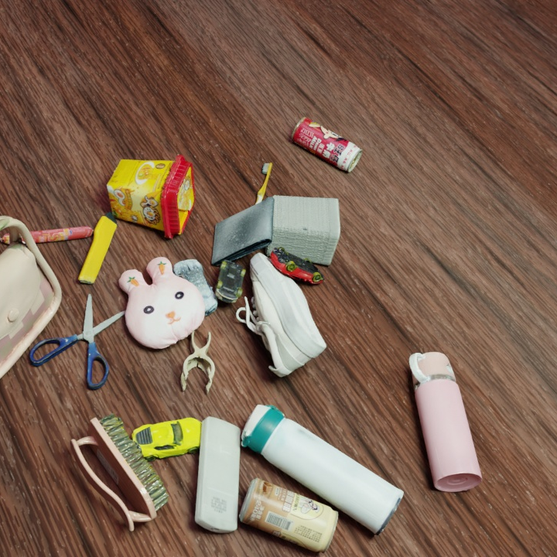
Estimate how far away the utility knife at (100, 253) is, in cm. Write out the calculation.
Edges: (111, 213), (84, 284)
Actual size parallel to the image plane ≈ 12.3 cm
Size in pixels = √((111 - 84)² + (284 - 213)²) = 76 px
Focal length ≈ 710 px
Distance = focal length × actual size / size in pixels = 710 × 12.3 / 76 = 114.9 cm
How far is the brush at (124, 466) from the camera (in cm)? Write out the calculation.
Edges: (90, 420), (155, 518)
Actual size parallel to the image plane ≈ 14.9 cm
Size in pixels = √((155 - 90)² + (518 - 420)²) = 118 px
Distance = focal length × actual size / size in pixels = 710 × 14.9 / 118 = 89.7 cm
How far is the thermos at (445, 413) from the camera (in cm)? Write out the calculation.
Edges: (428, 351), (460, 491)
Actual size parallel to the image plane ≈ 20.6 cm
Size in pixels = √((460 - 428)² + (491 - 351)²) = 144 px
Distance = focal length × actual size / size in pixels = 710 × 20.6 / 144 = 101.6 cm
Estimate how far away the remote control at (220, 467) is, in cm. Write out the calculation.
Edges: (222, 419), (214, 532)
Actual size parallel to the image plane ≈ 14.9 cm
Size in pixels = √((222 - 214)² + (532 - 419)²) = 113 px
Distance = focal length × actual size / size in pixels = 710 × 14.9 / 113 = 93.6 cm
